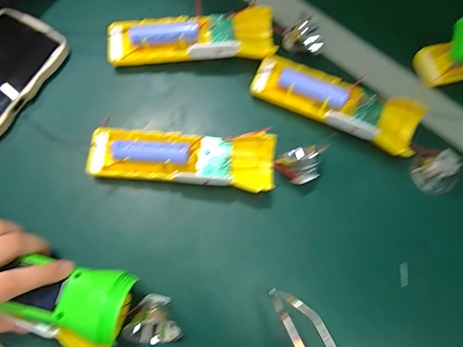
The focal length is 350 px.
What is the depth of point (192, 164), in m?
0.298
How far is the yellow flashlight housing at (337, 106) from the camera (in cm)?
33.9
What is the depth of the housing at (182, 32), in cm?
34.8
